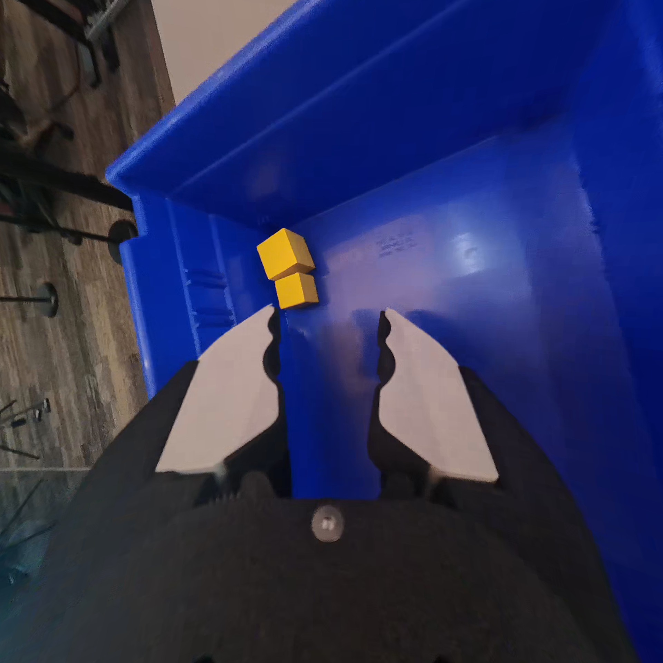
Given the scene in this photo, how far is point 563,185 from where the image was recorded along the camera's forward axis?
0.137 m

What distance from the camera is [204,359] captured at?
91mm

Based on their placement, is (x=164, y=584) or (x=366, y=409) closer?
(x=164, y=584)

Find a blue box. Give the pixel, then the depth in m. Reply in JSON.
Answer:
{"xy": [395, 150], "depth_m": 0.146}

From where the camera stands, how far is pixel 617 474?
0.135 m

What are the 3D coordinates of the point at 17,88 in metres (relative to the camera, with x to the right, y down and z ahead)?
(-2.162, -1.674, 1.917)

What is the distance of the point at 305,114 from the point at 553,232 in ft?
0.429

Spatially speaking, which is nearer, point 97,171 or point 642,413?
point 642,413

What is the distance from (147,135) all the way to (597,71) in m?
0.182

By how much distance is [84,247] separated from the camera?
1.712 metres

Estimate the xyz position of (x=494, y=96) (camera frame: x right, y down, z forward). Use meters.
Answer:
(0.072, -0.103, 0.123)

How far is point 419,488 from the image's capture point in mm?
67

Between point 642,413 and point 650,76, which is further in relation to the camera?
point 642,413

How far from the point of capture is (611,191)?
0.117m

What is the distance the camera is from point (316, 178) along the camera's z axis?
0.157 metres

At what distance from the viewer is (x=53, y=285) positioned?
1.928m

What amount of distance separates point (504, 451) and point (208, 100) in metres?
0.148

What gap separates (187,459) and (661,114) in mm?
172
